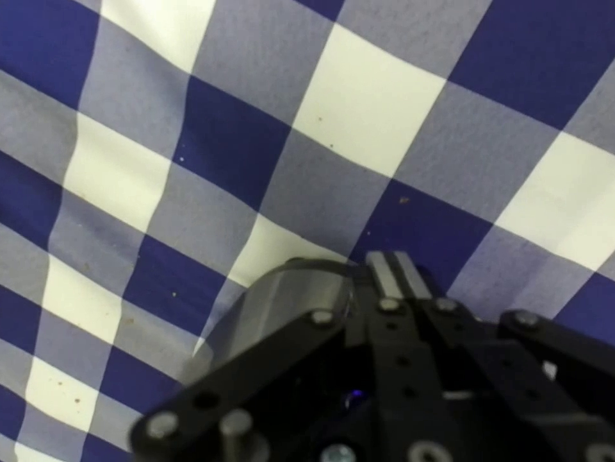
What distance separates the spot at pixel (441, 97) from the camera in centimeters? Roughly is fine.
17
What distance separates the spot at pixel (208, 206) from the camera in centimeters? Roughly is fine.
21
What distance separates the spot at pixel (72, 265) from the camera in centimeters? Roughly is fine.
25
What distance separates the spot at pixel (47, 163) from the camera in centimeters? Roughly is fine.
22
What distance separates the spot at pixel (139, 316) from the camera in centimeters? Roughly is fine.
25
